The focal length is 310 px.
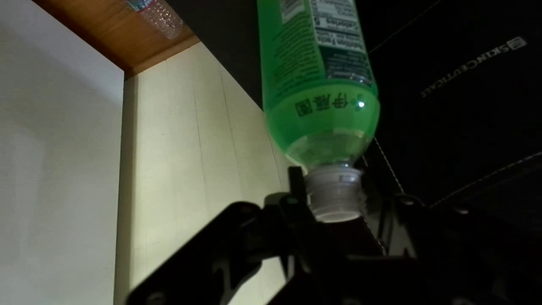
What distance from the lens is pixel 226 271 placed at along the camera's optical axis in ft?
0.33

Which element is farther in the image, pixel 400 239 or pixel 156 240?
pixel 156 240

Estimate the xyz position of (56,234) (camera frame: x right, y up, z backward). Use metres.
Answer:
(-0.392, -0.148, -0.562)

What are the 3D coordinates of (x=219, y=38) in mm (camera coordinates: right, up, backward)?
(-58, 125, -341)

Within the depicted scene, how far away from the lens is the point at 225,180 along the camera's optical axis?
2.101 ft

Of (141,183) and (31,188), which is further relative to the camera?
(141,183)

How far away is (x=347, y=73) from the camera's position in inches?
5.97

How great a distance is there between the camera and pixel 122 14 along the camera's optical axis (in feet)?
2.47

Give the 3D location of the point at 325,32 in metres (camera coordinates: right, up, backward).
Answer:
(0.027, 0.063, -0.161)

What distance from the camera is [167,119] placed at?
2.551ft

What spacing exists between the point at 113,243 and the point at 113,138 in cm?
25.9

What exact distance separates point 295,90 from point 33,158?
2.044ft

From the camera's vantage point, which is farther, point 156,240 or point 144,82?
point 144,82

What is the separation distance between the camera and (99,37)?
0.80m

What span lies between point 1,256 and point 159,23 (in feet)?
1.88

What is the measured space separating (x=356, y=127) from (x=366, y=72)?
0.03 metres

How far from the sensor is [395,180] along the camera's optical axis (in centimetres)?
32.9

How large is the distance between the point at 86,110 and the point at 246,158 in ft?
1.32

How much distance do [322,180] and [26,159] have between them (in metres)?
0.63

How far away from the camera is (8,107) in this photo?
1.865 feet

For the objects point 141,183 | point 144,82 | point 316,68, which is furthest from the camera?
point 144,82

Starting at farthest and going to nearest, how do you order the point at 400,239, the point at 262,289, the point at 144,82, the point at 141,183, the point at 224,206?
the point at 144,82 → the point at 141,183 → the point at 224,206 → the point at 262,289 → the point at 400,239

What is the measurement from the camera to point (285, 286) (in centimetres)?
8.6
